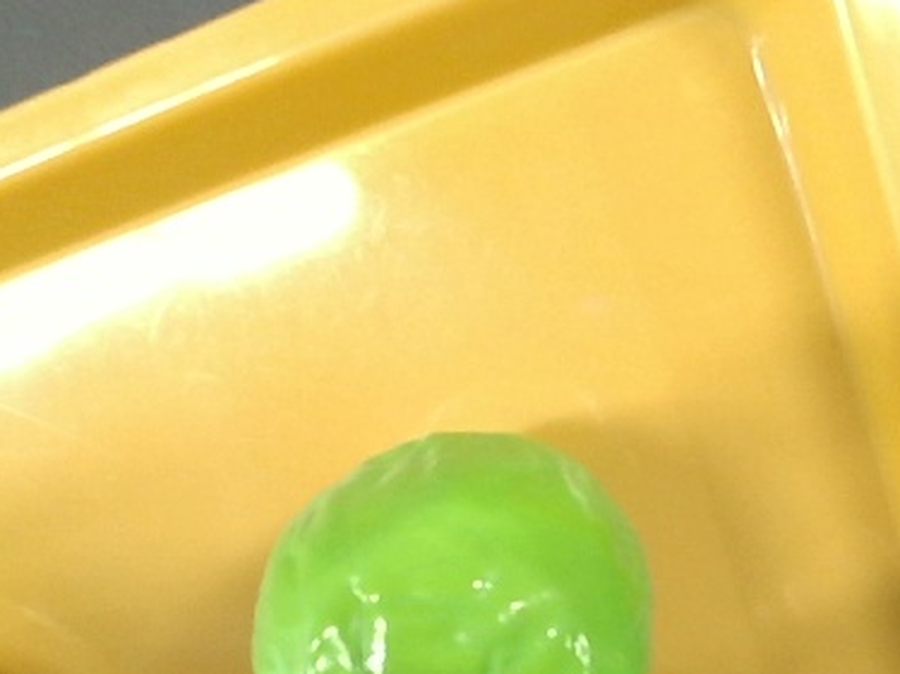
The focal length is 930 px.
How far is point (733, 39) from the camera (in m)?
0.198
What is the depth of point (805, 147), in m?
0.196
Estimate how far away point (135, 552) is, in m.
0.232
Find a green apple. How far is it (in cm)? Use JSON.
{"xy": [452, 660], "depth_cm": 12.7}
